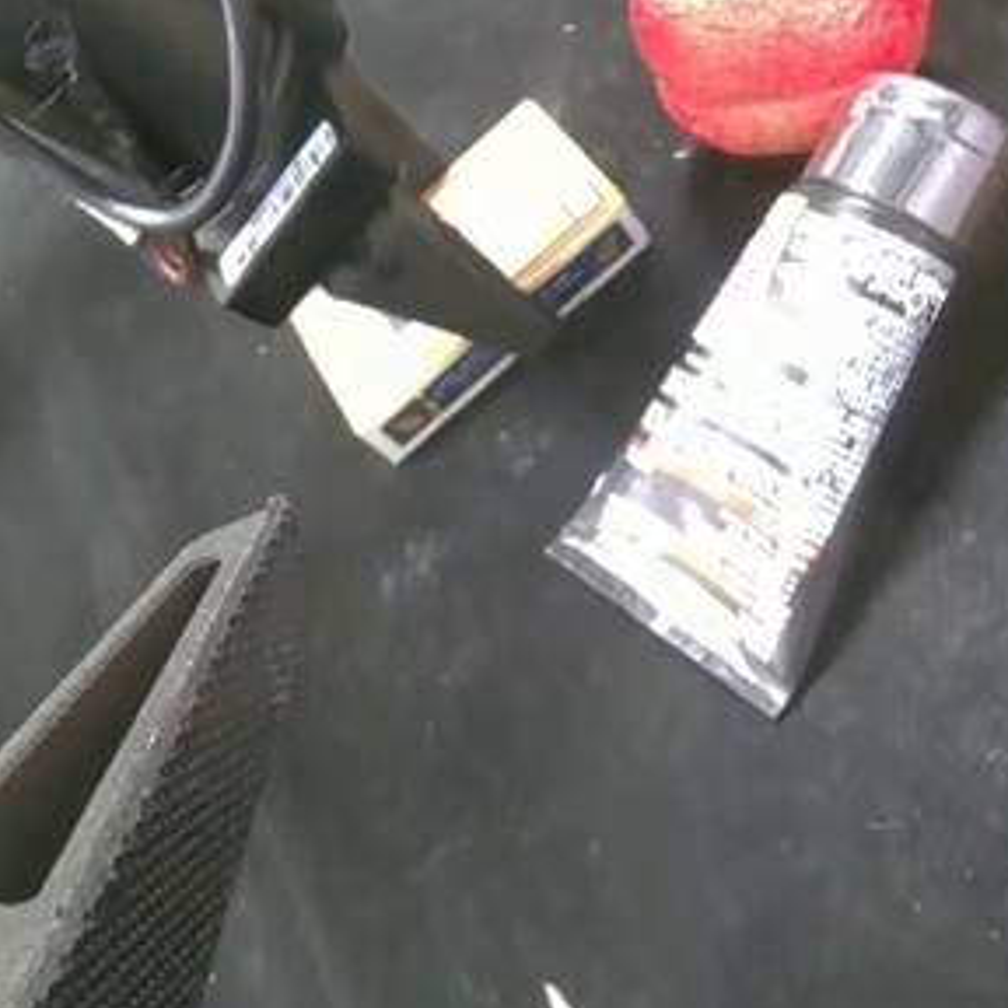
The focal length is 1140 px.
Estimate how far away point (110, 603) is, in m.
0.360
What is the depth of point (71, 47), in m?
0.227
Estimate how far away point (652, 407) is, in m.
0.266
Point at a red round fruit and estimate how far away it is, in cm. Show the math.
Pixel: (785, 47)
Endpoints: (645, 61), (918, 61)
Size in pixels = 918 - 645 = 273 px
True size ≈ 6.5 cm
Depth = focal length × true size / size in pixels = 1140 × 6.5 / 273 = 27.1 cm
